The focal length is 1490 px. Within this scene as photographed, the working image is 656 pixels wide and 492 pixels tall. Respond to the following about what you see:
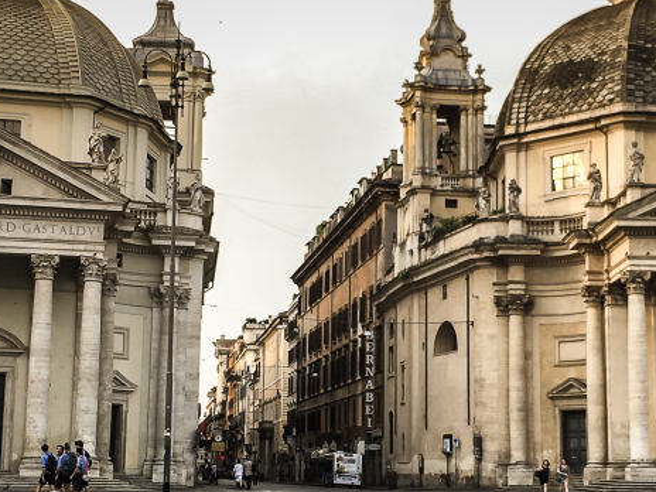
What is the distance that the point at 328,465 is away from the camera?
78.7 m

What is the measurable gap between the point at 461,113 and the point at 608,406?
20009mm

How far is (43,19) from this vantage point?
177 ft

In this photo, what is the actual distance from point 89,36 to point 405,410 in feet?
72.0

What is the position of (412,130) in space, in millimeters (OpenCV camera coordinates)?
(3818, -5226, 67199)

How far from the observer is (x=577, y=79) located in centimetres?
5839

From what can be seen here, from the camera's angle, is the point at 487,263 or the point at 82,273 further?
the point at 487,263

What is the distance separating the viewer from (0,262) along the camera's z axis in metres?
49.1

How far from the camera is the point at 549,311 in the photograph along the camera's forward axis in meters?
56.4

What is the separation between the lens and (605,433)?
5234cm

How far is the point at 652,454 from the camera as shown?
5001 centimetres

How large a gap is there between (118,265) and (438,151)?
22.3 m

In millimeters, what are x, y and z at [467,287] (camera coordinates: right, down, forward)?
(5464, 1634, 58185)

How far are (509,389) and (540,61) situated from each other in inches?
552

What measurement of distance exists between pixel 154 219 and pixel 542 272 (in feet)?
49.3

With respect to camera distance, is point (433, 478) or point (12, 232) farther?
point (433, 478)

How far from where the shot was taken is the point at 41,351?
46.4m

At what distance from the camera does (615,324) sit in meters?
52.2

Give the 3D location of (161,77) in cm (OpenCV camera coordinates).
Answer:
(-698, -711, 6255)

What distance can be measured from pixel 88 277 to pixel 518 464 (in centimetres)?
1805
